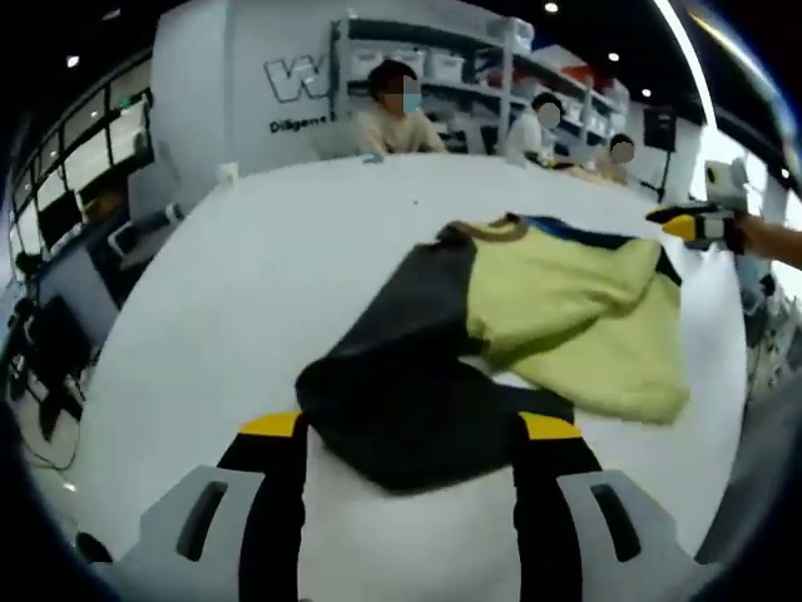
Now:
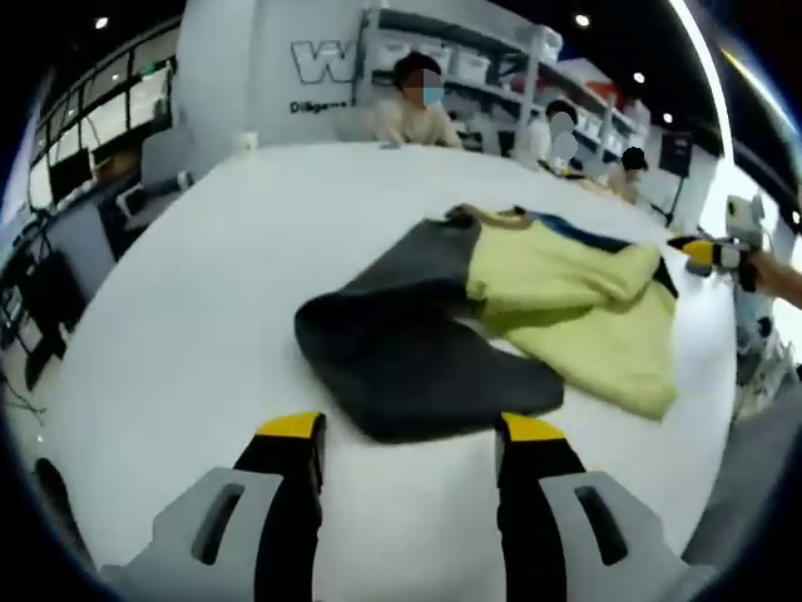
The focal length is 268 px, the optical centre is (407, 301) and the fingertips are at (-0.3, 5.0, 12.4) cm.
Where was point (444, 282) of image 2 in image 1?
[443, 323]
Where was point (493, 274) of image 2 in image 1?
[493, 300]
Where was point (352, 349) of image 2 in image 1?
[358, 410]
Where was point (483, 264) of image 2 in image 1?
[481, 291]
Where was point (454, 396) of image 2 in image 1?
[464, 445]
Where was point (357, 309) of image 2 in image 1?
[359, 366]
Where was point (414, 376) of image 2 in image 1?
[423, 432]
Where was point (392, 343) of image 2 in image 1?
[399, 399]
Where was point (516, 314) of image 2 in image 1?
[521, 343]
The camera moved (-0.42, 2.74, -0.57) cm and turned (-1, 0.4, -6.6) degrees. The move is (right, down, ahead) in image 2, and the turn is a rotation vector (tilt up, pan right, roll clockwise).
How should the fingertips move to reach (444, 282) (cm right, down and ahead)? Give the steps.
Same point in image 1: (443, 323)
Lens distortion: small
With the camera's turn undone = (443, 323) rotated by (1, -0.4, 6.6) degrees = (439, 322)
Shift in y = 322 - 282 = 40 px
Pixels from centre = 322 - 301 = 21 px
Depth = (focal length × move down - pixels from centre × move ahead) / shift = (268 × 2.74 - 21 × (-0.57)) / 40 = (734.32 - (-11.97)) / 40 = 746.29 / 40 = 18.7 cm
Right of the camera = (x - centre x) × depth / focal length = (444 - 407) × 18.7 / 268 = 2.6 cm
Down from the camera = (y - centre y) × depth / focal length = (282 - 301) × 18.7 / 268 = -1.3 cm
Offset = (right, down, depth) - fingertips = (2.6, -1.3, 18.7) - (-0.3, 5.0, 12.4) = (2.9, -6.3, 6.3) cm
Between the fingers? no
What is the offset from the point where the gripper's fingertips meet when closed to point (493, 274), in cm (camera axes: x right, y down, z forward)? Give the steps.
Same point in image 1: (493, 300)
Lens distortion: small
With the camera's turn undone = (493, 300) rotated by (1, -0.4, 6.6) degrees = (491, 305)
Shift in y = 305 - 274 = 31 px
Pixels from centre = 305 - 301 = 4 px
Depth = (focal length × move down - pixels from centre × move ahead) / shift = (268 × 2.74 - 4 × (-0.57)) / 31 = (734.32 - (-2.28)) / 31 = 736.6 / 31 = 23.8 cm
Right of the camera ≈ 7.9 cm
Down from the camera ≈ -2.5 cm
Offset = (right, down, depth) - fingertips = (7.9, -2.5, 23.8) - (-0.3, 5.0, 12.4) = (8.2, -7.5, 11.4) cm
Between the fingers? no
